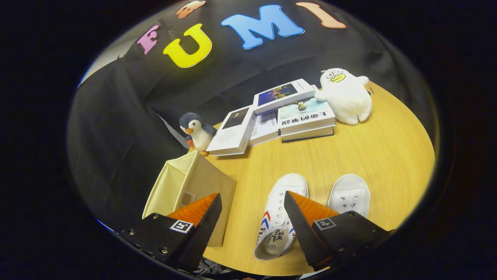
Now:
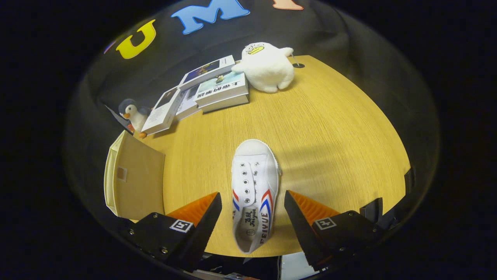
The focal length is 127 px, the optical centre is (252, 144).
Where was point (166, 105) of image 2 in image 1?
[239, 128]
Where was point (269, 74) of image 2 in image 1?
[354, 106]
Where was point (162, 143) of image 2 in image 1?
[232, 167]
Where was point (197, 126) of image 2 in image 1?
[278, 155]
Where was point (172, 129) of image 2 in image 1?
[246, 154]
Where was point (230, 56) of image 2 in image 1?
[302, 80]
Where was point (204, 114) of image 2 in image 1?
[283, 143]
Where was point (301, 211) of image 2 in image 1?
on the gripper
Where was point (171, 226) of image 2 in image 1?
on the gripper
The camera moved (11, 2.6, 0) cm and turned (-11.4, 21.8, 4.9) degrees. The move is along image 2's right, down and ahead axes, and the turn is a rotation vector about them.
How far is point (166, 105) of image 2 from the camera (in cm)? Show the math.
Same point in image 1: (239, 128)
Lens distortion: too large to triangulate
Depth by eye ~ 40.4 cm
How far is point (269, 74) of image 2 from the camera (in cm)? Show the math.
Same point in image 1: (354, 106)
Lens distortion: too large to triangulate
Depth by eye ~ 30.2 cm
